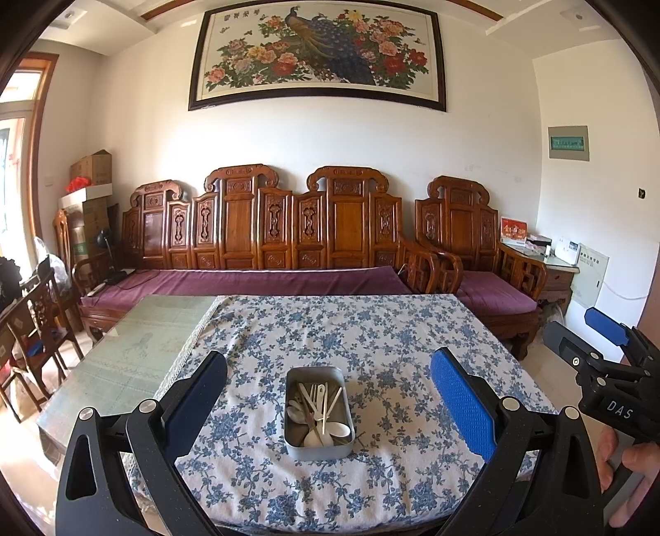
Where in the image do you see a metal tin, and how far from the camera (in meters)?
(319, 452), 0.361 meters

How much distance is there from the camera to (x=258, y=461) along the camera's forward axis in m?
0.361

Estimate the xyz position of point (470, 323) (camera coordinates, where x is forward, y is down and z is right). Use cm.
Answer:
(81.1, 15.4, 51.2)

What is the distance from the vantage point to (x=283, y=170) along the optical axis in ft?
5.048

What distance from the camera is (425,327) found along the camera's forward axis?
31.22 inches

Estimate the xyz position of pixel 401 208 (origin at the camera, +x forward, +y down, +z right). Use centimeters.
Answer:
(158.6, -47.8, 47.8)

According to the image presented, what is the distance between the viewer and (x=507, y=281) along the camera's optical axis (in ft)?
4.861

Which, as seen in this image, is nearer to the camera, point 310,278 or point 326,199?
point 310,278

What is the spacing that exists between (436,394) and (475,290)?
3.143 ft

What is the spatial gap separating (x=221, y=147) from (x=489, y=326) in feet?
6.507

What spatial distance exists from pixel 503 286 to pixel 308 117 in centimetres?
166.8

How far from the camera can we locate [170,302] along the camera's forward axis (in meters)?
0.900

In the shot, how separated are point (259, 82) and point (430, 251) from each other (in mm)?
1540

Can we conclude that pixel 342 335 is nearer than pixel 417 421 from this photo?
No

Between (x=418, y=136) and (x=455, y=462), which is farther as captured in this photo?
(x=418, y=136)

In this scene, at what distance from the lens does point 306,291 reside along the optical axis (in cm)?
130.1

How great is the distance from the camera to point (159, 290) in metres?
1.245

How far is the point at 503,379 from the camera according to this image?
1.750ft
